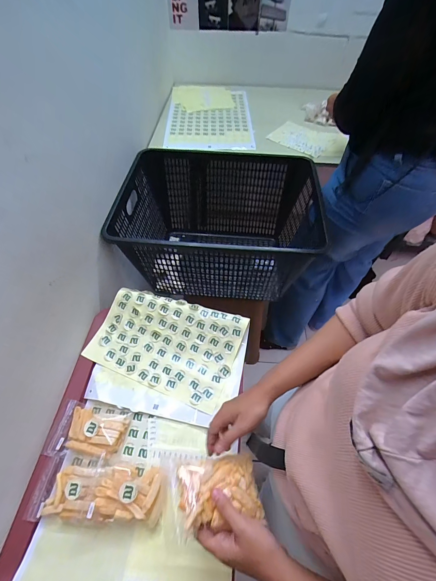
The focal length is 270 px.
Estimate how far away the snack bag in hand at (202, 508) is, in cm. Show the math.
Endpoints: (171, 502), (256, 484)
True size ≈ 11.7 cm
Apparent size = √((256 - 171)² + (502 - 484)²) = 87 px
Depth = focal length · true size / apparent size = 270 · 11.7 / 87 = 36.3 cm
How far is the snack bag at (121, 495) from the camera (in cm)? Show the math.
Endpoints: (93, 492), (164, 491)
True size ≈ 12.1 cm
Apparent size = √((164 - 93)² + (492 - 491)²) = 71 px
Depth = focal length · true size / apparent size = 270 · 12.1 / 71 = 46.0 cm
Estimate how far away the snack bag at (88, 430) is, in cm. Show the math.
Endpoints: (45, 454), (132, 414)
True size ≈ 18.5 cm
Apparent size = √((132 - 45)² + (454 - 414)²) = 96 px
Depth = focal length · true size / apparent size = 270 · 18.5 / 96 = 52.0 cm
